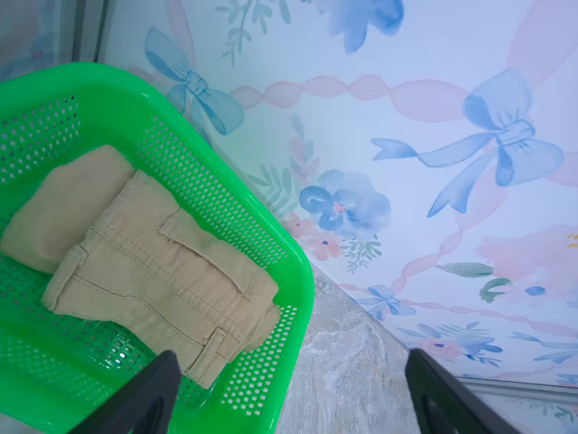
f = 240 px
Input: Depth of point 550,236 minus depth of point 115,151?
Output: About 0.062 m
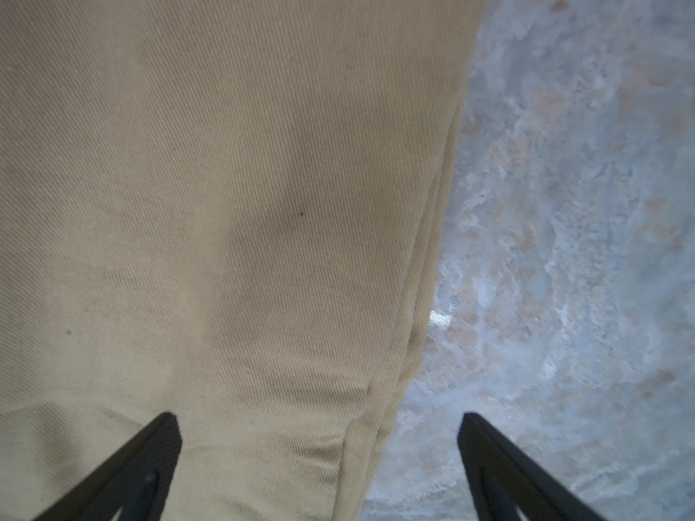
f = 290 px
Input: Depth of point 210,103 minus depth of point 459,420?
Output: About -0.055 m
